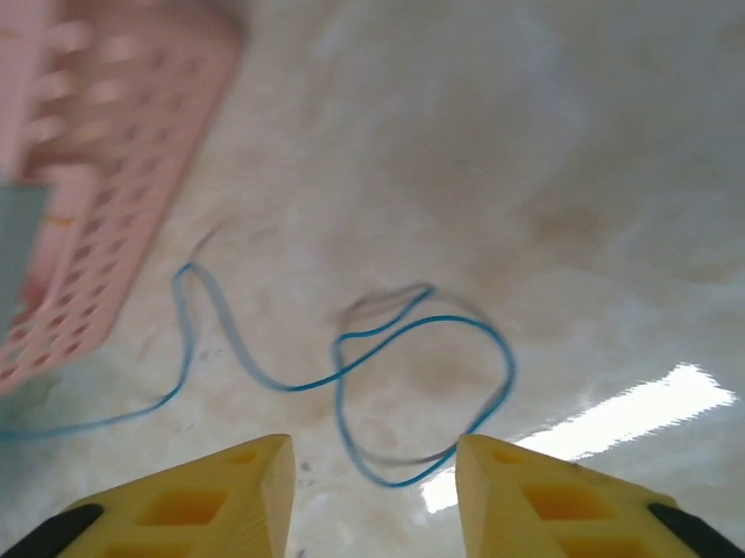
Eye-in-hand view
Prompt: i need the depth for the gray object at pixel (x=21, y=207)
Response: ~13.7 cm

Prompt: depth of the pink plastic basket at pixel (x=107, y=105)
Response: ~14.6 cm

